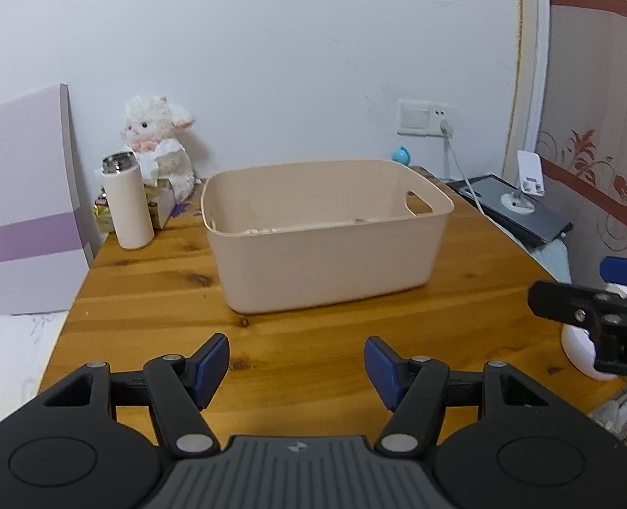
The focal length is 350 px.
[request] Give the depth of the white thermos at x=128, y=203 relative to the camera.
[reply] 48.0 cm, roughly.
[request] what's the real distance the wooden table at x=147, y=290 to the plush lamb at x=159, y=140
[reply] It's about 33.3 cm.
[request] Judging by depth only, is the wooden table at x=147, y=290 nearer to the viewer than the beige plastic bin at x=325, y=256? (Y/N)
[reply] N.
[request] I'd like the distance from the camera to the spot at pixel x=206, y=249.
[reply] Depth: 52.6 cm.
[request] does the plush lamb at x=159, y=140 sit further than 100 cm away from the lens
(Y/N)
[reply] N.
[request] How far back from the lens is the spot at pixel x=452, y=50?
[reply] Close to 73.0 cm.
